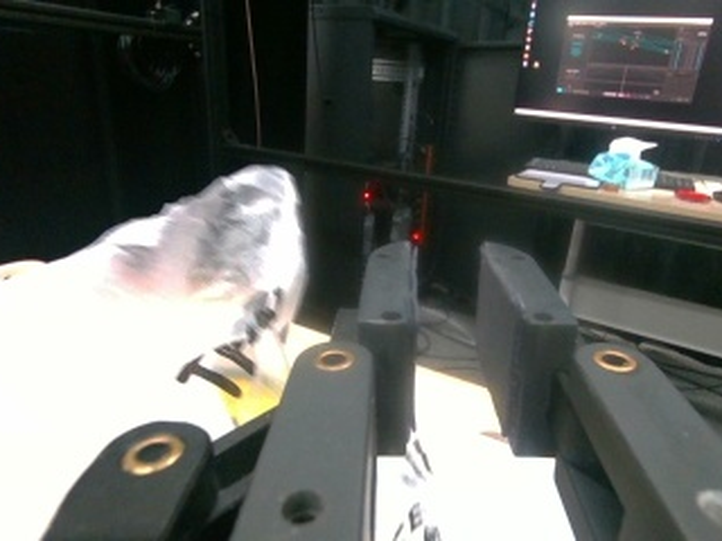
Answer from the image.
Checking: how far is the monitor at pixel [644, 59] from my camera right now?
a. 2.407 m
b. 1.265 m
b. 1.265 m
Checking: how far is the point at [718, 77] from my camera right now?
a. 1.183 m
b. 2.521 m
a. 1.183 m
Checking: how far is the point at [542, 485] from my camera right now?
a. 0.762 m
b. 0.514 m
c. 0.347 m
c. 0.347 m
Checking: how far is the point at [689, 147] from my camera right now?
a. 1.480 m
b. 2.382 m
a. 1.480 m
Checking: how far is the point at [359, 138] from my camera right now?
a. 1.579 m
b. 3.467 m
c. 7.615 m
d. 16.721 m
a. 1.579 m
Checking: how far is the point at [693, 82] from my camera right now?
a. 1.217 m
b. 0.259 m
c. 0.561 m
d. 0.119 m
a. 1.217 m
